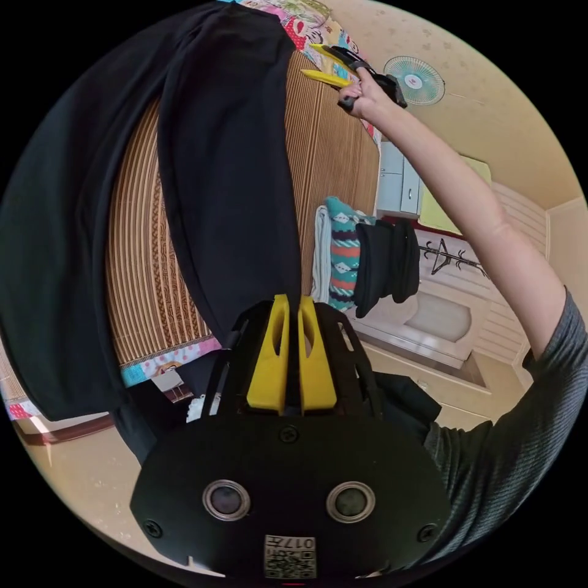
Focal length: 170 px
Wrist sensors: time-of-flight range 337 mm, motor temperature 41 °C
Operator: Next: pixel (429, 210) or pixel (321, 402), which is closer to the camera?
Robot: pixel (321, 402)
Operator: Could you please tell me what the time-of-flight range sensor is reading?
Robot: The time-of-flight range sensor reads 337 mm.
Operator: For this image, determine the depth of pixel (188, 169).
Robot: roughly 7 in
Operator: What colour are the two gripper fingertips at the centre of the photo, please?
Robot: Bright yellow
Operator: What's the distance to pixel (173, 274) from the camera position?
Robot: roughly 9 in
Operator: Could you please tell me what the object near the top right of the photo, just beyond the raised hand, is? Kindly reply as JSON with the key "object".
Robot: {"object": "electric fan"}
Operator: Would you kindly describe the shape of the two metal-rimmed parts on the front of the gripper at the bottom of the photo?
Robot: They are both round.
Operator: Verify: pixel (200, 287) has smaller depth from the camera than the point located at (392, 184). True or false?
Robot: true
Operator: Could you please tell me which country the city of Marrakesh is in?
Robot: Marrakesh is in Morocco.
